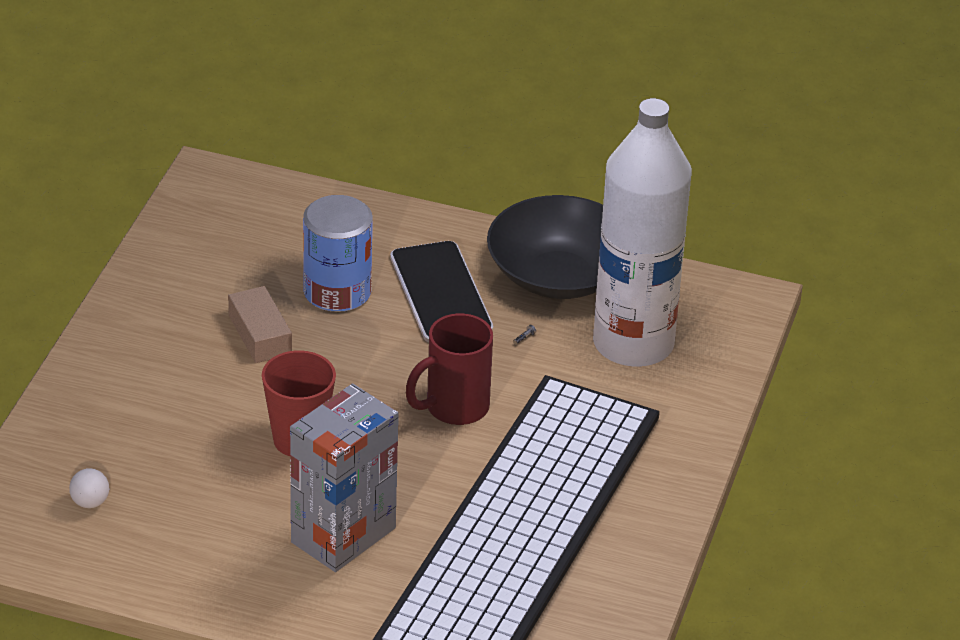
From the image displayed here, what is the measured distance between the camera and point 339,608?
306.2 cm

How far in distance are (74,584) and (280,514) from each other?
0.732ft

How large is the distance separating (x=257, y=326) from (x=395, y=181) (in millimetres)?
1720

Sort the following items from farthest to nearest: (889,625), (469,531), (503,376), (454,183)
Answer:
(454,183) > (889,625) > (503,376) > (469,531)

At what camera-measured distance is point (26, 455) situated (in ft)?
10.536

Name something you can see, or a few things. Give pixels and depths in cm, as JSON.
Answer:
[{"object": "keyboard", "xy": [523, 518], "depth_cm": 314.2}]

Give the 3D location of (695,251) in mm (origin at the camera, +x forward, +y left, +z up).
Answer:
(4923, -338, 107)

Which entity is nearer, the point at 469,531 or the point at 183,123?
the point at 469,531

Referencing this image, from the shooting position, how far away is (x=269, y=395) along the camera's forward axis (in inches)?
124.92

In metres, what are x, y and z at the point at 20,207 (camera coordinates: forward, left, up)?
(4.948, 0.724, 0.177)

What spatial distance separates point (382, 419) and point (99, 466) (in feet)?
1.120

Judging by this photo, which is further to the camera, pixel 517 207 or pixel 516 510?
pixel 517 207

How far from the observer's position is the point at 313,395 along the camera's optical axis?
316.2 cm

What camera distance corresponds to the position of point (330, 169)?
505.0 cm

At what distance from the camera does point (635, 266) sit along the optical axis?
128.40 inches

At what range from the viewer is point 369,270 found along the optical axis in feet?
11.119

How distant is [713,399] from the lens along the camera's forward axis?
3.314 metres

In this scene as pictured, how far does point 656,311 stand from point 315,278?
0.371 m
